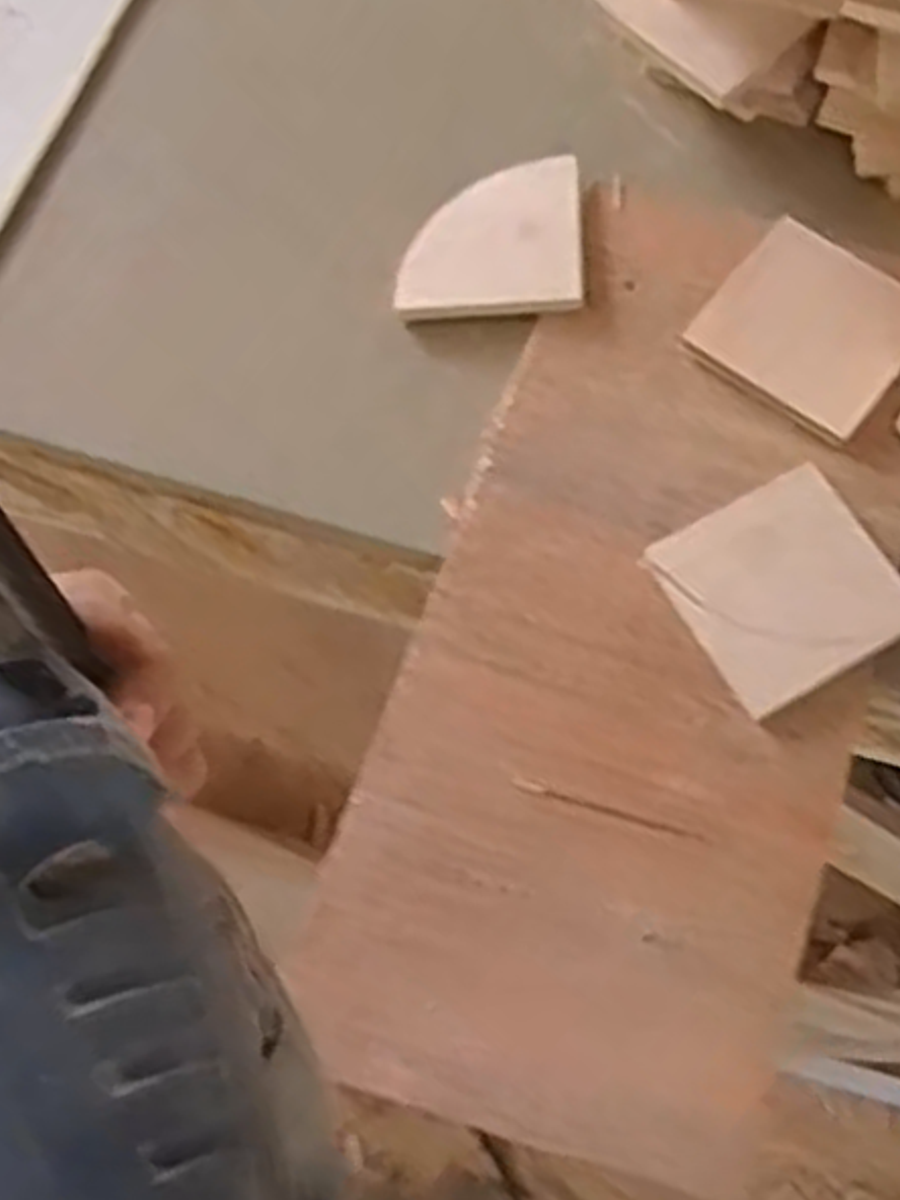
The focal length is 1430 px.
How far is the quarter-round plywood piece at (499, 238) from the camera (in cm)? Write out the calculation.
Endpoints: (396, 270), (585, 269)
Physical size ≈ 10.2 cm
Size in pixels = √((585 - 396)² + (270 - 269)²) = 189 px
Distance from the camera = focal length · physical size / size in pixels = 1430 · 10.2 / 189 = 77.2 cm
